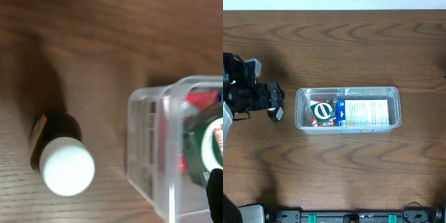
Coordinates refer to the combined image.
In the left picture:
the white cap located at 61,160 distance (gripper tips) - 29 millimetres
